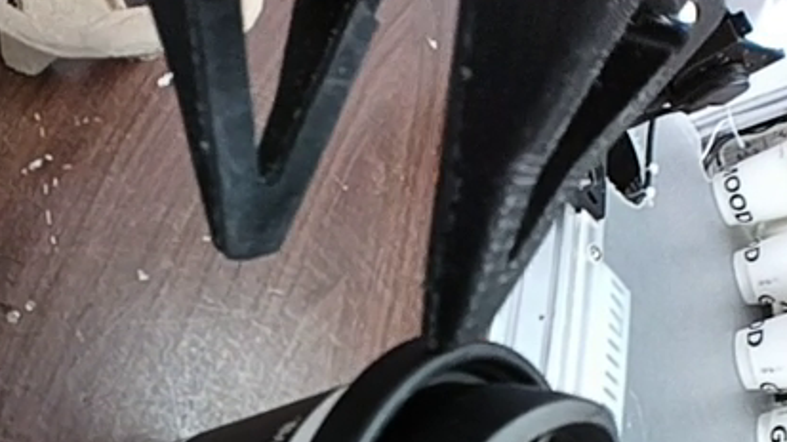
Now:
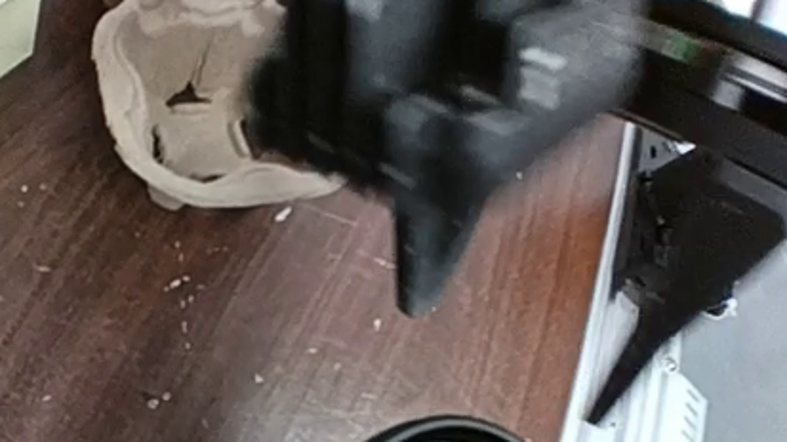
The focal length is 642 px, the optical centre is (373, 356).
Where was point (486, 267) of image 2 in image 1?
[400, 142]
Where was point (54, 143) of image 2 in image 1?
out of view
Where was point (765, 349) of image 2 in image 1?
[680, 241]
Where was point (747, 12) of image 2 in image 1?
out of view
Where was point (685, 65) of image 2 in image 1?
moved
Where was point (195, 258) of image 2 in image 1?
[60, 132]
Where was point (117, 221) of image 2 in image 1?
out of view
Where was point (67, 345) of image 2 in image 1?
out of view
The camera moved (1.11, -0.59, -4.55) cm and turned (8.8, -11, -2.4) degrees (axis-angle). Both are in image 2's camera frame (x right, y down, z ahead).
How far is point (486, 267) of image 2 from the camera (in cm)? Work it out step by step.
Match in image 1: (400, 142)
Lens distortion: too large to triangulate
Depth ~ 33.7 cm
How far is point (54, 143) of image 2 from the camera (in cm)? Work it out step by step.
Match in image 1: out of view, so can't triangulate
Depth ~ 22.9 cm
